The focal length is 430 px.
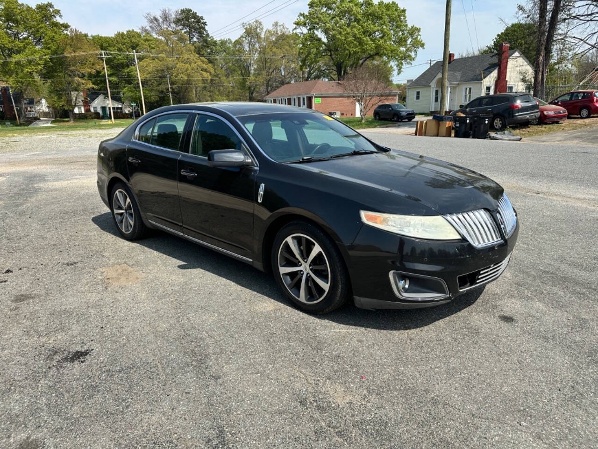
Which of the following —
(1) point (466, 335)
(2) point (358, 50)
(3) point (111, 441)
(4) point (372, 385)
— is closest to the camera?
(3) point (111, 441)

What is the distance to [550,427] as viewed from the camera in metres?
2.23

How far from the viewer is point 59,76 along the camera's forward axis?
60.5 m

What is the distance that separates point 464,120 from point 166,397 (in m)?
19.6

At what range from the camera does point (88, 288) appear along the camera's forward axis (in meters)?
4.07

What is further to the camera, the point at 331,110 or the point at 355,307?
the point at 331,110

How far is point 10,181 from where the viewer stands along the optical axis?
34.0 ft

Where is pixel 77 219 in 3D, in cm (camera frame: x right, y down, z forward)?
(-339, -8, 661)

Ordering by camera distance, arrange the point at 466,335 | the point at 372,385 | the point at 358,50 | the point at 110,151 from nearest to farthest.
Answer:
the point at 372,385, the point at 466,335, the point at 110,151, the point at 358,50

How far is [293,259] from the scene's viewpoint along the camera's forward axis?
11.5 ft

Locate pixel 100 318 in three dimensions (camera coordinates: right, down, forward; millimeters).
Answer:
(-1601, 760, 3484)

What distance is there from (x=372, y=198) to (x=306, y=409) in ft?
4.83

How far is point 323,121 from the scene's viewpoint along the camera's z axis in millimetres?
4727

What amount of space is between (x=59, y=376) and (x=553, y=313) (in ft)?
11.8

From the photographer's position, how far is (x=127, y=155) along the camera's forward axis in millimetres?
5152

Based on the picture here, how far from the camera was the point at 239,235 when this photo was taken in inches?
154

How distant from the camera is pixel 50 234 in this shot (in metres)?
5.86

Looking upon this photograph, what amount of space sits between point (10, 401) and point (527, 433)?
2.86 metres

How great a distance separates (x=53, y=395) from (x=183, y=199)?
2.24 m

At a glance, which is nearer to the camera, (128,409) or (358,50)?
(128,409)

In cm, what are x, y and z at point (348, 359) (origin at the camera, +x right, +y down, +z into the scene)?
(33, 89, 285)

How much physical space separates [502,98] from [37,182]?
20.0 metres
